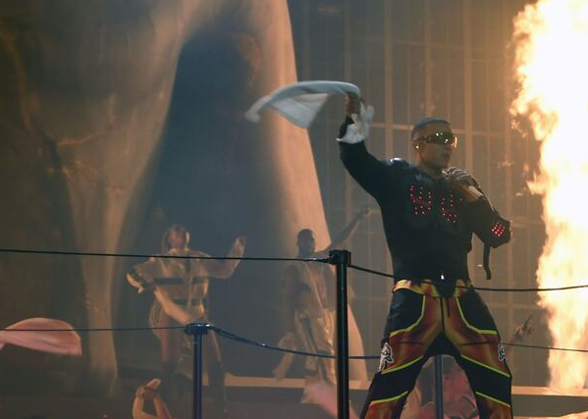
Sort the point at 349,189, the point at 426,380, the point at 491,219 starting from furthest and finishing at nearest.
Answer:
the point at 349,189 → the point at 426,380 → the point at 491,219

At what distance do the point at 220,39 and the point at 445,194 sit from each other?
6.90m

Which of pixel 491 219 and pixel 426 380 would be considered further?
pixel 426 380

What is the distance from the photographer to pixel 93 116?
12933 mm

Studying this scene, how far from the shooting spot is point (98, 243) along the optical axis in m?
12.9

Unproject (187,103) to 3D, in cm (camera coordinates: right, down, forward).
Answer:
(-120, -120, 1384)

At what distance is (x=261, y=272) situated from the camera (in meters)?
14.2

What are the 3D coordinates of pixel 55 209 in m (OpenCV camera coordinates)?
(-2.51, 0.00, 12.90)

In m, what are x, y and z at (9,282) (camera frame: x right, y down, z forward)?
(-2.94, 0.75, 12.67)

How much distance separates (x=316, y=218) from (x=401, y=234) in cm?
722

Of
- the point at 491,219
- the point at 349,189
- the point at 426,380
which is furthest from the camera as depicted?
the point at 349,189

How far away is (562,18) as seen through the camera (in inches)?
622

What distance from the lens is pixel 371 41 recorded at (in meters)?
15.1

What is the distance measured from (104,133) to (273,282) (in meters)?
2.68

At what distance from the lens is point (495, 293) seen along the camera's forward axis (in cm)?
1550

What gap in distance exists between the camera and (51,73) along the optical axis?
42.0 feet

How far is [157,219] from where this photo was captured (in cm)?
1362

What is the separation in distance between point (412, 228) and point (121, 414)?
6.32m

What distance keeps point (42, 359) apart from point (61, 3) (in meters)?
3.73

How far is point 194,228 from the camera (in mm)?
13787

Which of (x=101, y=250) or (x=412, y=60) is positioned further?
(x=412, y=60)

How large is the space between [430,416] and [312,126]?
4.61 m

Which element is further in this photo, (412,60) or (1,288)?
(412,60)
